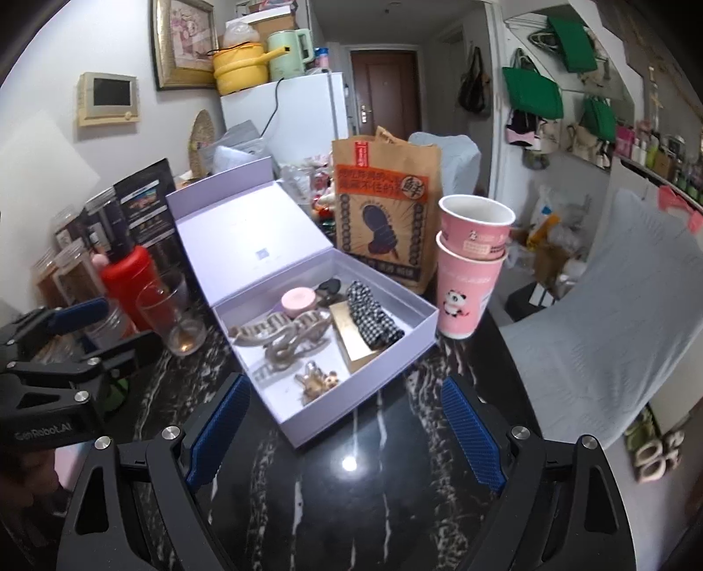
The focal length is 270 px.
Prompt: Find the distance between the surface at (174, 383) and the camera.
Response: 323 millimeters

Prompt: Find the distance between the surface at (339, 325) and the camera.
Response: 331 millimeters

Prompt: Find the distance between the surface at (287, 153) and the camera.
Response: 973 millimeters

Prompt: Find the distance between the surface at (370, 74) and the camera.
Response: 2700 millimeters

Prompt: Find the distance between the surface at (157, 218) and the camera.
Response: 401 millimeters

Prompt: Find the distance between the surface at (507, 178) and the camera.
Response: 1579 millimeters

